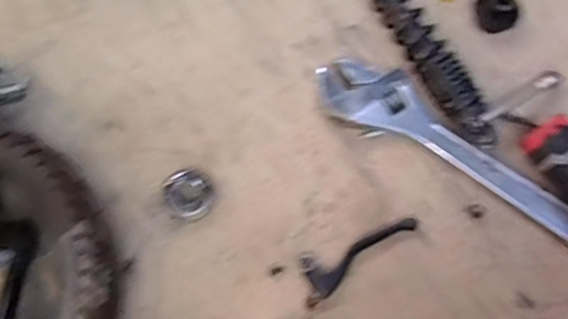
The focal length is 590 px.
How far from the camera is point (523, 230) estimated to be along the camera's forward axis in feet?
1.971

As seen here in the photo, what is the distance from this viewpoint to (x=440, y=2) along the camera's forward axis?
69.1 centimetres

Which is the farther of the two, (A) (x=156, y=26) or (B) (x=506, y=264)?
(A) (x=156, y=26)

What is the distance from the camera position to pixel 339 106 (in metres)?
0.614

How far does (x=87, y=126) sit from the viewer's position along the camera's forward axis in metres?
0.632

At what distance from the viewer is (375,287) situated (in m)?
0.579

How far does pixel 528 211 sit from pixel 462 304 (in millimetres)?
117

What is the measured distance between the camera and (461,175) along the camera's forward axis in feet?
2.016

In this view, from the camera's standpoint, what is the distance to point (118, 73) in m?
0.650

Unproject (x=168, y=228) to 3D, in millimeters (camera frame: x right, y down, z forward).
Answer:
(-120, 71, 607)

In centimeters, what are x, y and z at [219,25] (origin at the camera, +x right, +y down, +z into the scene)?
(-7.4, -15.4, 67.4)

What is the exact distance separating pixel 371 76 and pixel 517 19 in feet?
0.600

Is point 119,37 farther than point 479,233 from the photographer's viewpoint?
Yes

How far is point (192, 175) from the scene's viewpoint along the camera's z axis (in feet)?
1.978

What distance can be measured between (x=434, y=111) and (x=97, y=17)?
393 millimetres

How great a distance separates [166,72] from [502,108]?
0.373m

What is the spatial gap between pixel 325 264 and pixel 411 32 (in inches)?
10.57

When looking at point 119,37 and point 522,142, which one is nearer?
point 522,142

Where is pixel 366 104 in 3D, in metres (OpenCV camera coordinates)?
(0.087, -0.058, 0.616)

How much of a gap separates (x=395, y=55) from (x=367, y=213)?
181mm

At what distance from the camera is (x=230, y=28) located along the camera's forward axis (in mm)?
673
